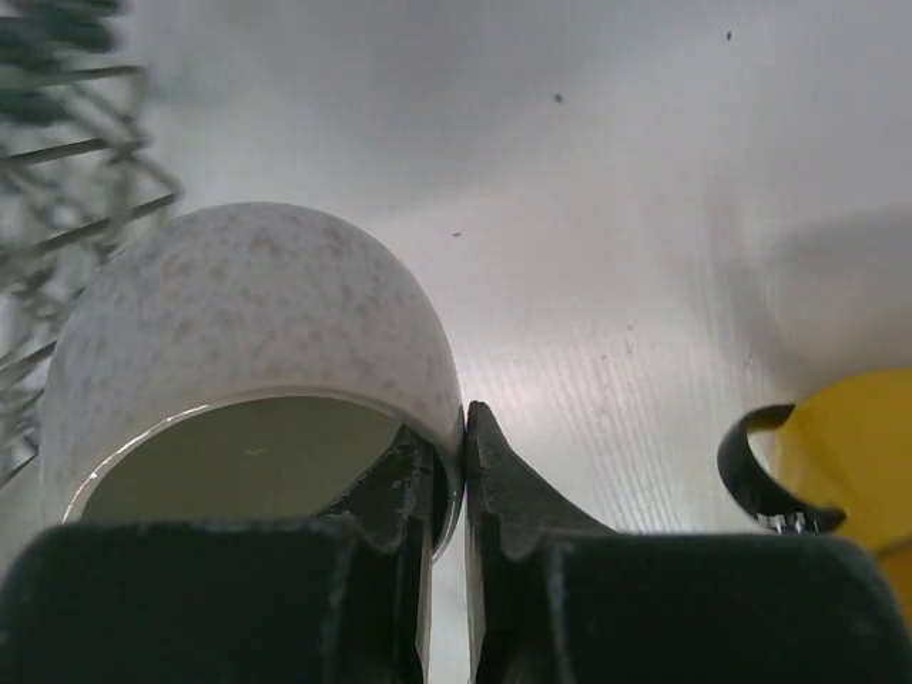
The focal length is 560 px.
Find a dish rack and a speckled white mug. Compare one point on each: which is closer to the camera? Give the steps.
Dish rack: pixel (83, 188), depth ≈ 26.0 cm
Speckled white mug: pixel (258, 299), depth ≈ 10.2 cm
Depths: 10.2 < 26.0
Closer to the camera: speckled white mug
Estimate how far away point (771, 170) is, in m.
0.186
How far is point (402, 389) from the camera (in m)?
0.112
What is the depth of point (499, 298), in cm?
23.5
